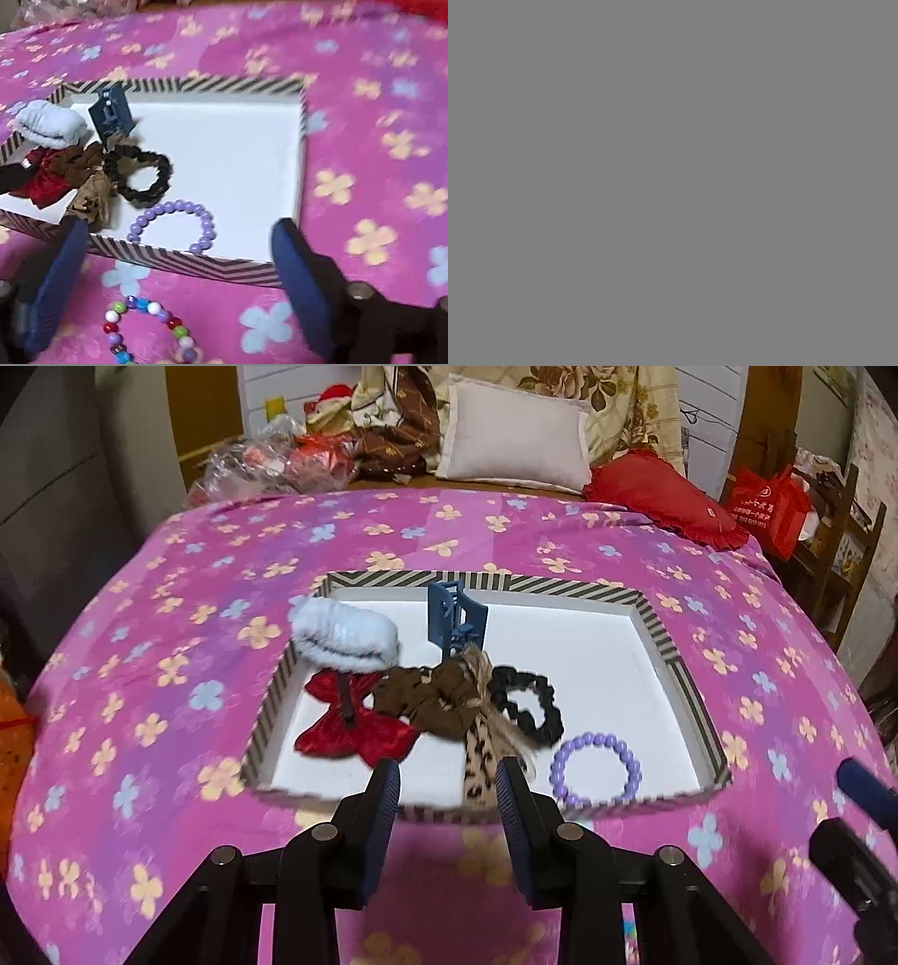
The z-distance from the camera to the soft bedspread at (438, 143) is 30.3 cm.
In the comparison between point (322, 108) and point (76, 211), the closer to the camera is point (76, 211).
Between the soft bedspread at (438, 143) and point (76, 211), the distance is 35.8 cm.
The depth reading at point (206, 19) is 62.4 cm.
